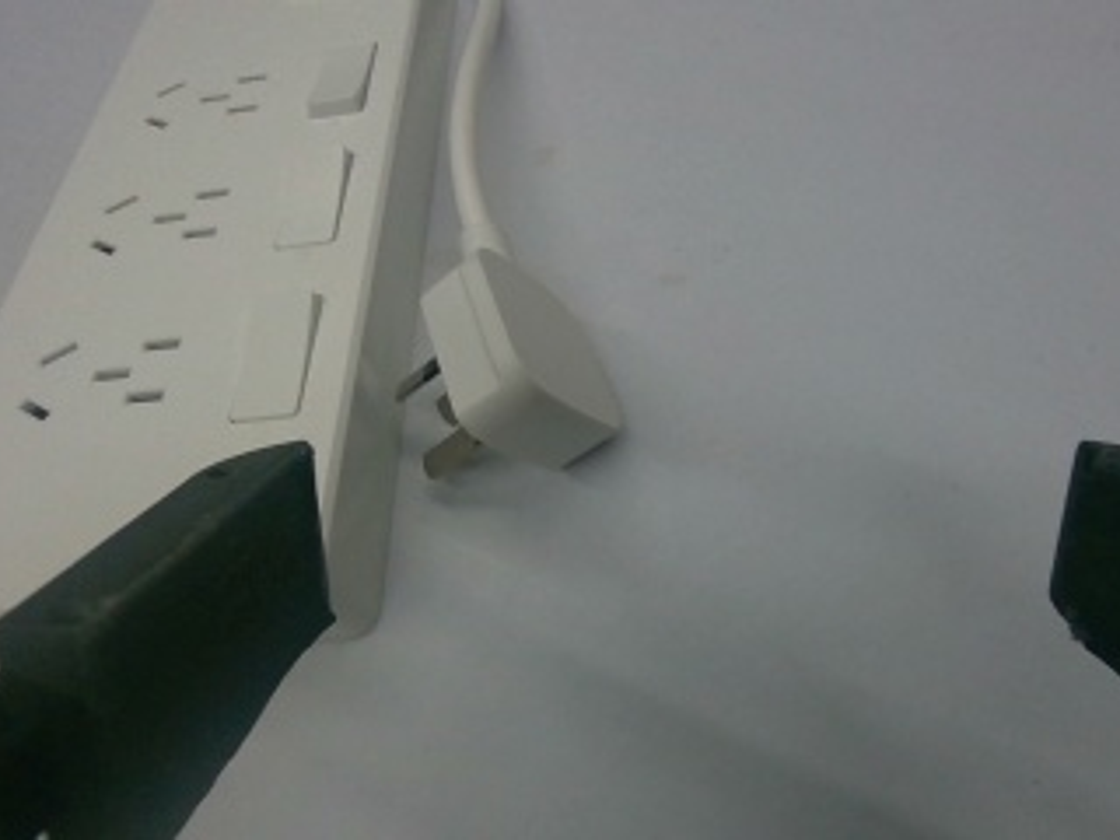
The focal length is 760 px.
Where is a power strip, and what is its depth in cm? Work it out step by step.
Location: (201, 337)
Opposite edges: (3, 305), (406, 355)
Size in the image = sqrt((406 - 3)^2 + (355 - 305)^2) = 406 px
Real size ≈ 9.2 cm
Depth = focal length * real size / size in the image = 760 * 9.2 / 406 = 17.2 cm
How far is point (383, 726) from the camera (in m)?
0.135
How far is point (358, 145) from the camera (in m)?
0.183
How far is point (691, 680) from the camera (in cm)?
13.2
